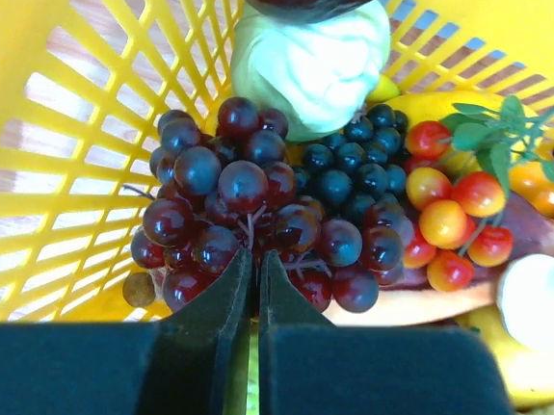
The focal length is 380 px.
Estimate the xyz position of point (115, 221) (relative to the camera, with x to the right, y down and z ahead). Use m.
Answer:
(-0.095, 0.009, 0.219)

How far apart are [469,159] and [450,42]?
3.15 inches

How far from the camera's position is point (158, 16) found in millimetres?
157

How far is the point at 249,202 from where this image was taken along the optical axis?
0.488 feet

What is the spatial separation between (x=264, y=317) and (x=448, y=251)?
0.554 feet

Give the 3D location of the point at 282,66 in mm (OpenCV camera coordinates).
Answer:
(3, -70, 187)

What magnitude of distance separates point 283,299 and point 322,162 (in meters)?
0.121

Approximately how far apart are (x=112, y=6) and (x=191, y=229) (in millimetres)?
87

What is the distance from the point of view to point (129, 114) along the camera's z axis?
0.174 metres

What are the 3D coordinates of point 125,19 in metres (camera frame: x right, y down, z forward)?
(-0.056, -0.069, 0.138)

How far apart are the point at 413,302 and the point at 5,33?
228 mm

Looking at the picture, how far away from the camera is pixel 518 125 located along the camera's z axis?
0.214 meters

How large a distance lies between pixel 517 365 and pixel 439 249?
3.64 inches

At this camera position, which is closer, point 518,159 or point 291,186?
point 291,186

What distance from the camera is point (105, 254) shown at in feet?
0.750

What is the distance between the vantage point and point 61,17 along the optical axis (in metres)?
0.107

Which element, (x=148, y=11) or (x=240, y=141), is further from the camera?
(x=240, y=141)

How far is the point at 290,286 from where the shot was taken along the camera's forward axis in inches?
4.12

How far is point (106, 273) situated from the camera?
24.4 cm

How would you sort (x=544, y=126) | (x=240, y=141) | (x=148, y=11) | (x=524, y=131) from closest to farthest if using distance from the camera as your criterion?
1. (x=148, y=11)
2. (x=240, y=141)
3. (x=524, y=131)
4. (x=544, y=126)

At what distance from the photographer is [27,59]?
103 millimetres

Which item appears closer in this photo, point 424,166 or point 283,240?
point 283,240

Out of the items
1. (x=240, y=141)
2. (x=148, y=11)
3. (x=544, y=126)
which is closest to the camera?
(x=148, y=11)
